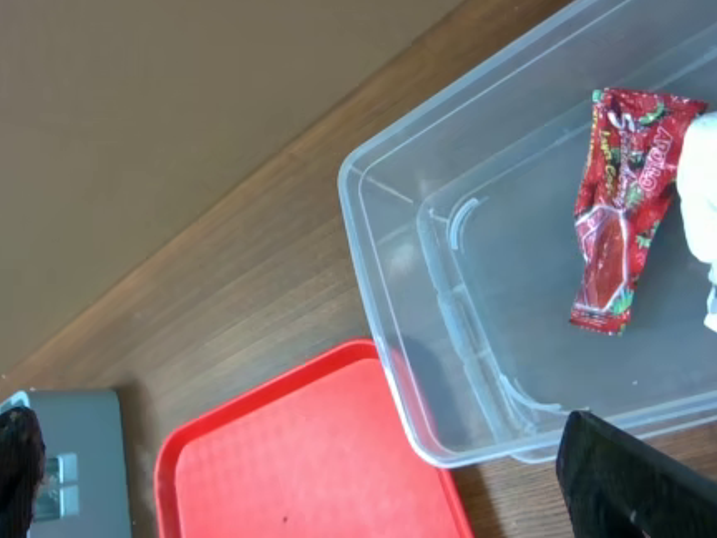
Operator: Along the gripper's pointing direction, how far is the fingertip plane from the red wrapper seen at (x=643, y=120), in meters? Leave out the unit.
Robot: 0.226
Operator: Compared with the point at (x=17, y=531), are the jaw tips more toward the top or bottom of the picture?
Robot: top
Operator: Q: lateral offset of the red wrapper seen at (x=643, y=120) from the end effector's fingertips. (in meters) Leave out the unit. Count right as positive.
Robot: +0.188
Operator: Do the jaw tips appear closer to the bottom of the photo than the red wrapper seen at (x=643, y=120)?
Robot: yes
